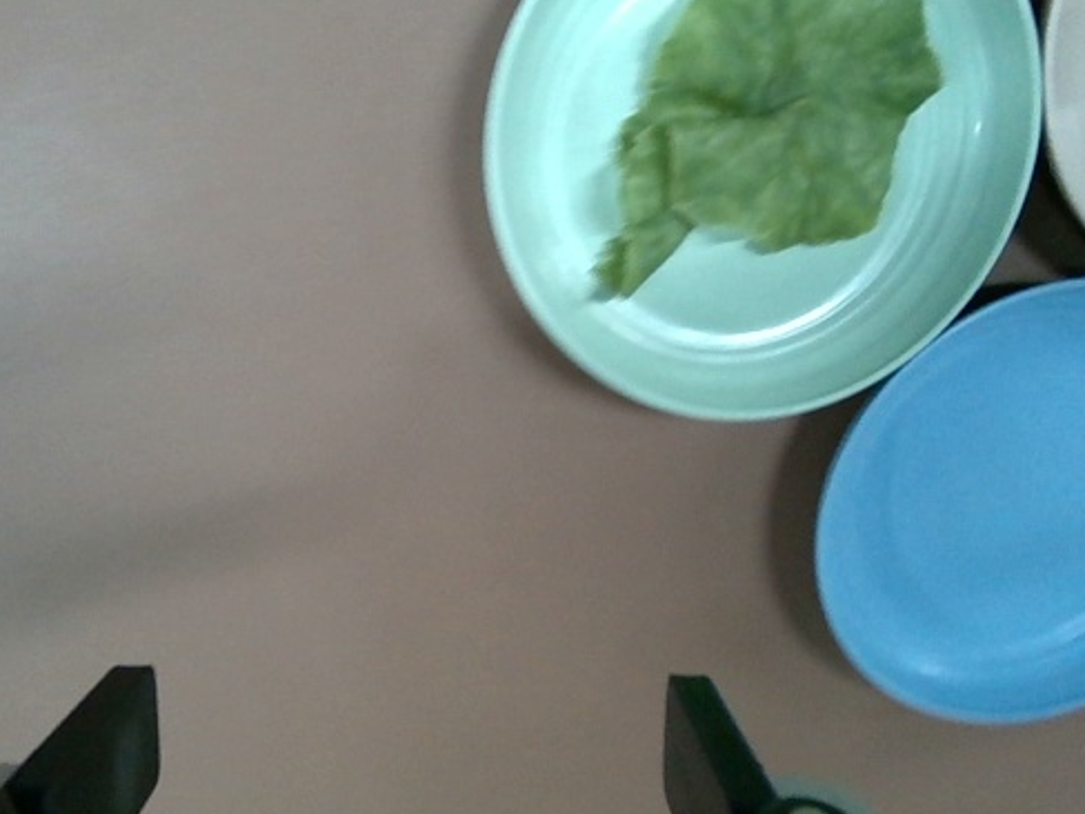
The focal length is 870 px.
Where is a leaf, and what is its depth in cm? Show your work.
Position in the image: (794, 70)
Edge pixels: (652, 70), (891, 179)
Span in pixels = sqrt((891 - 652)^2 + (179 - 70)^2) = 263 px
Physical span ≈ 9.9 cm
Depth = focal length * physical span / span in pixels = 870 * 9.9 / 263 = 32.7 cm
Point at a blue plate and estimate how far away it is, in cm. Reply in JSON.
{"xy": [997, 525], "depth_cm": 37.8}
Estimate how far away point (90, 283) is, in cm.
32.4
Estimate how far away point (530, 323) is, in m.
0.342
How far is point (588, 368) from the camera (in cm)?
31.7
